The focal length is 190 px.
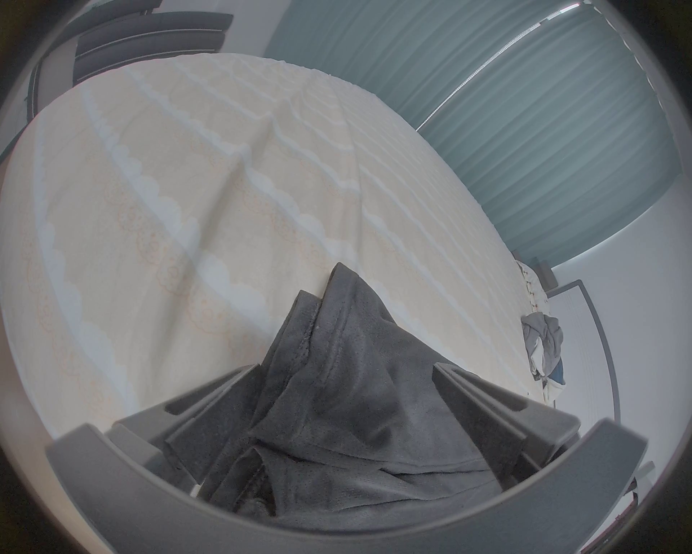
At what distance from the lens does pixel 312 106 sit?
0.26 meters

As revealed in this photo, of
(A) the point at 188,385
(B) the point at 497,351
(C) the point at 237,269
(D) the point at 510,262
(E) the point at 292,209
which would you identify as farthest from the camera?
(D) the point at 510,262

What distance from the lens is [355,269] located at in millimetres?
149

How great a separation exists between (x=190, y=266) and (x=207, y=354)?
1.82 inches

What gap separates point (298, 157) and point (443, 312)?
238 millimetres

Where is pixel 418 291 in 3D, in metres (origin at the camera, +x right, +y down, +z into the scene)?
(0.079, 0.015, 0.193)

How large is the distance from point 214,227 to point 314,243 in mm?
70

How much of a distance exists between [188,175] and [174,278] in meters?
0.08

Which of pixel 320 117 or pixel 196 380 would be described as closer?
pixel 196 380

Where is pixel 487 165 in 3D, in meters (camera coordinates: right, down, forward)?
(1.039, -0.819, 1.036)

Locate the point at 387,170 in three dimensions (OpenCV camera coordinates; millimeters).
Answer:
(72, -183, 289)

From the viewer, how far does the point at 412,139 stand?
60.7 centimetres

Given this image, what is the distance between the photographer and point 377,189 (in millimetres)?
235

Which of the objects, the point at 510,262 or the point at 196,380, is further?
the point at 510,262

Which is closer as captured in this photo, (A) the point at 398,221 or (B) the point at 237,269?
(B) the point at 237,269

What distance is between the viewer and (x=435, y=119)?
3.295 ft

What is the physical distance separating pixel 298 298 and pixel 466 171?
1.61m

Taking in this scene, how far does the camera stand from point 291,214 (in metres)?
0.14

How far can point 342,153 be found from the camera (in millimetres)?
222

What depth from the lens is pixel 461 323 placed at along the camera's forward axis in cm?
22.3

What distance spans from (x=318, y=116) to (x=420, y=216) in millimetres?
240

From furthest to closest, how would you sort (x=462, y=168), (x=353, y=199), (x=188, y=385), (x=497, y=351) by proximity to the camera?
(x=462, y=168)
(x=497, y=351)
(x=353, y=199)
(x=188, y=385)

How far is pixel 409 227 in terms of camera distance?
0.24 meters
